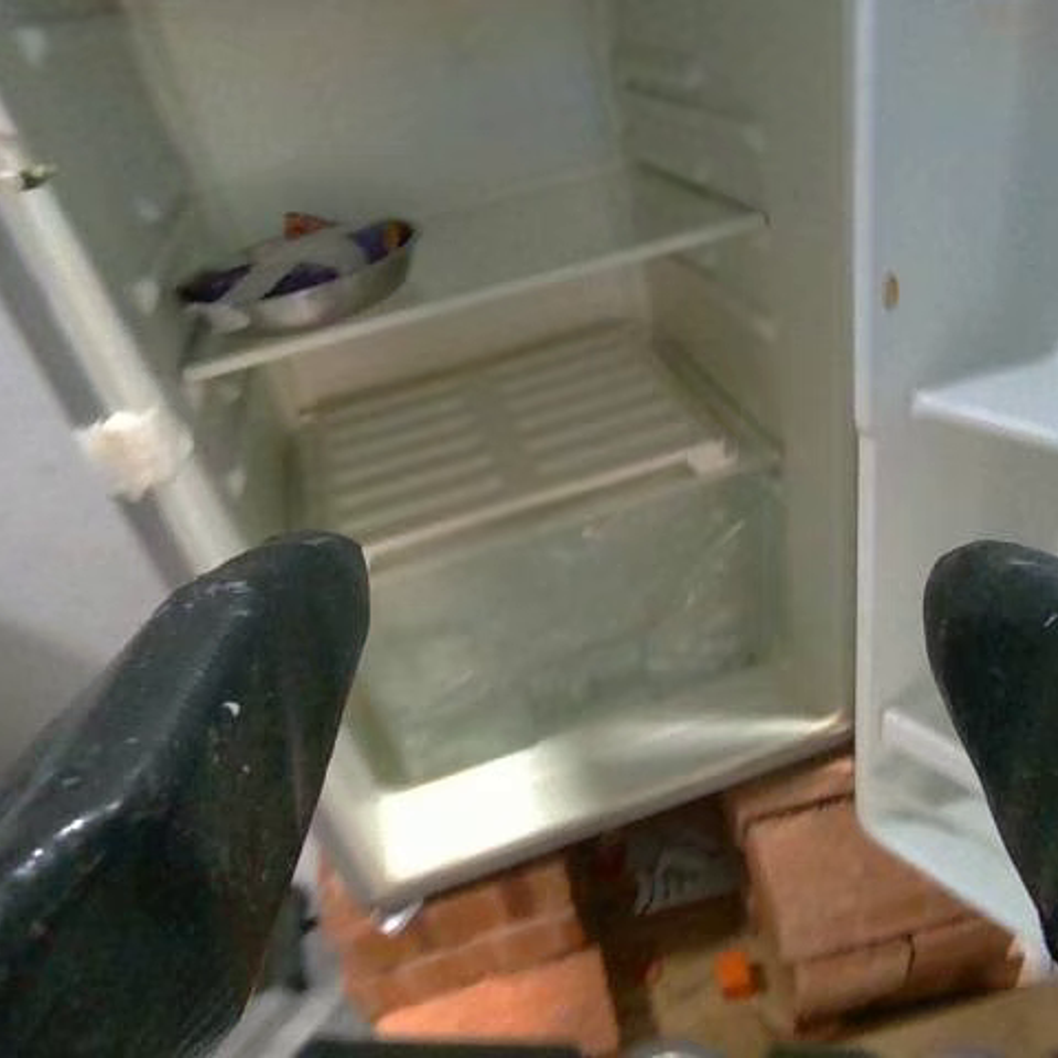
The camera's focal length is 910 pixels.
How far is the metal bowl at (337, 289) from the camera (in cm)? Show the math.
True size ≈ 10.4 cm
Edges: (260, 329), (411, 253)
Apparent size = √((411 - 260)² + (329 - 253)²) = 169 px
Depth = focal length × true size / apparent size = 910 × 10.4 / 169 = 56.0 cm
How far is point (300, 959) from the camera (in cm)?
89.5
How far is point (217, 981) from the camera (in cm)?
6.8
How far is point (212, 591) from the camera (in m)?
0.077
